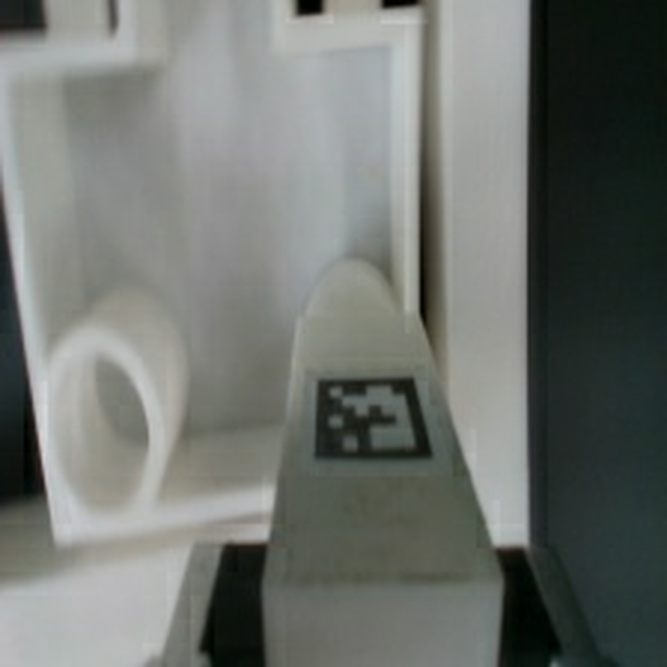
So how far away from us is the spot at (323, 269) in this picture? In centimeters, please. 14.8
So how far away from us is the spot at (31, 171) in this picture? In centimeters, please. 12.3
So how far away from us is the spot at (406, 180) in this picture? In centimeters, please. 11.9
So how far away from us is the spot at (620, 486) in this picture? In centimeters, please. 16.6
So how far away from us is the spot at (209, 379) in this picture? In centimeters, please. 15.3
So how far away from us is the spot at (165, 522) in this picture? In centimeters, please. 13.2
